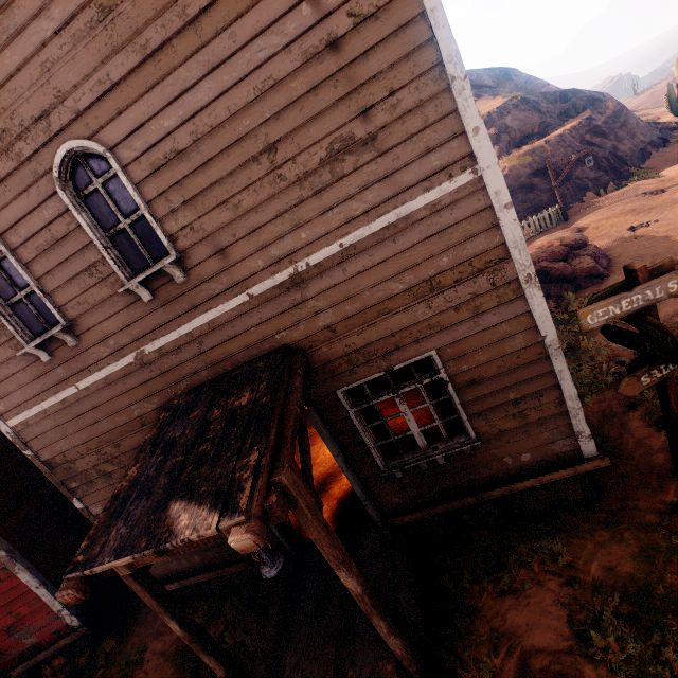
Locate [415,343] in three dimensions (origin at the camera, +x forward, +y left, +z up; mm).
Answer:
(4266, -966, -60)

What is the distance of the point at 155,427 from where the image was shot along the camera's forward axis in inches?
176

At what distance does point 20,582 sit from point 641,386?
10.6 m

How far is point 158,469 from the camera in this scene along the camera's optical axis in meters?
3.60

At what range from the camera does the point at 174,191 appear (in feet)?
12.8

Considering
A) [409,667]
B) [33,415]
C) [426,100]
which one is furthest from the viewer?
[33,415]

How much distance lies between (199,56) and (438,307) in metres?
3.63

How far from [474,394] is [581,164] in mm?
20792

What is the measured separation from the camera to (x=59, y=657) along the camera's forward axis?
6648 mm

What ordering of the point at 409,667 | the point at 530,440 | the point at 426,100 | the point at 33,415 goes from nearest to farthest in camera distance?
the point at 426,100 < the point at 409,667 < the point at 530,440 < the point at 33,415

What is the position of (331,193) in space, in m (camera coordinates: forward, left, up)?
(3.73, 0.09, 1.60)

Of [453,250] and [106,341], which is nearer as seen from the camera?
[453,250]

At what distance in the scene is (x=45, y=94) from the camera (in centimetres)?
366

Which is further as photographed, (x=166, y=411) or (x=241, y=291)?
(x=166, y=411)

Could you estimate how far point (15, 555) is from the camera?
20.6 feet

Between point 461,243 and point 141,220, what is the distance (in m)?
10.6

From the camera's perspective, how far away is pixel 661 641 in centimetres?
353

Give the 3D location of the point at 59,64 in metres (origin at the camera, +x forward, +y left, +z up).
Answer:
(3.56, 2.93, 2.89)

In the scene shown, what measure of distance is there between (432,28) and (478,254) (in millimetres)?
2143

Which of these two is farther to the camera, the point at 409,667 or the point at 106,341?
the point at 106,341

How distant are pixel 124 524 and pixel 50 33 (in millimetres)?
4944

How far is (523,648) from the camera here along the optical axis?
4.02 metres

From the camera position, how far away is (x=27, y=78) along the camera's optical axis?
3645 millimetres
